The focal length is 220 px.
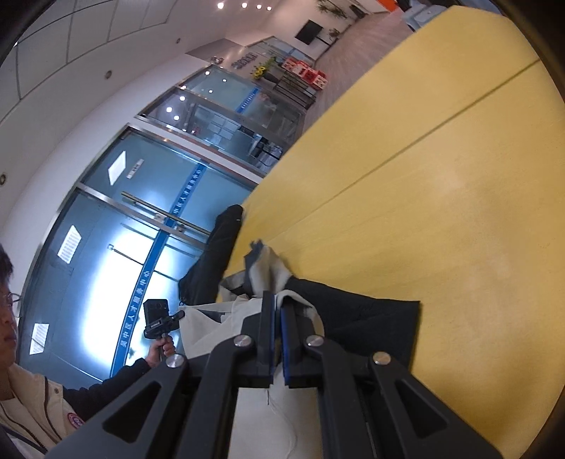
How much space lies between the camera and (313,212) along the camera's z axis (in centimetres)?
39.4

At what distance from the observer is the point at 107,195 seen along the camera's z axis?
1523 mm

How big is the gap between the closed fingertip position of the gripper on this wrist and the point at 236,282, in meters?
0.340

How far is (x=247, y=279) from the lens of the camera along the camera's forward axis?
0.420 metres

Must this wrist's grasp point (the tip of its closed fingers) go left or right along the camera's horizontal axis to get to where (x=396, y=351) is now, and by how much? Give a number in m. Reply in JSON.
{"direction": "right", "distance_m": 0.103}

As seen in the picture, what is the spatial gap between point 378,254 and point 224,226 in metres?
0.677

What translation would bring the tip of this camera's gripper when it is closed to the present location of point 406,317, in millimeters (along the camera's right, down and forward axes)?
(115, 30, 25)

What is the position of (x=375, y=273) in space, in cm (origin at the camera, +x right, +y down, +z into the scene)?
(11.1, 3.6, 21.7)

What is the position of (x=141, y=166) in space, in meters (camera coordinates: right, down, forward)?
(-1.321, -0.740, 1.789)

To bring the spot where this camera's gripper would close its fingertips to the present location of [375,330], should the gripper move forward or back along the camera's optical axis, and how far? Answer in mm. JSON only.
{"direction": "forward", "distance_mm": 40}

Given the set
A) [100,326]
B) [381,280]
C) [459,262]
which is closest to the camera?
[459,262]

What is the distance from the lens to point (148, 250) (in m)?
1.614

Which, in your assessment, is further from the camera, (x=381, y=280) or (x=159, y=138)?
(x=159, y=138)

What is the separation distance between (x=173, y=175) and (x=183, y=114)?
1149 mm

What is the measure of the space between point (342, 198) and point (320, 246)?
8.5cm

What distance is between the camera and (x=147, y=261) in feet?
5.201

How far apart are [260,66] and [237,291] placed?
188.23 inches

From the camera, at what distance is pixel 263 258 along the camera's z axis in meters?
0.348

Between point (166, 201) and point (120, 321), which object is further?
point (166, 201)

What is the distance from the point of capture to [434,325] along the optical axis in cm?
13.2

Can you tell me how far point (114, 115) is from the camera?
5.531 ft

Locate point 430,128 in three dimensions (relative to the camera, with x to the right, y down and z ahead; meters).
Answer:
(0.214, -0.153, 0.207)

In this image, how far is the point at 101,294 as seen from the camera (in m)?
1.277

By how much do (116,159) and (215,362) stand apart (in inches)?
93.93

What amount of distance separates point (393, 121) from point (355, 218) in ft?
0.623

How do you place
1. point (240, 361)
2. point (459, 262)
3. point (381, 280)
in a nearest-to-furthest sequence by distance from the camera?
point (240, 361)
point (459, 262)
point (381, 280)

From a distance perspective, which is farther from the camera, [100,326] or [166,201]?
[166,201]
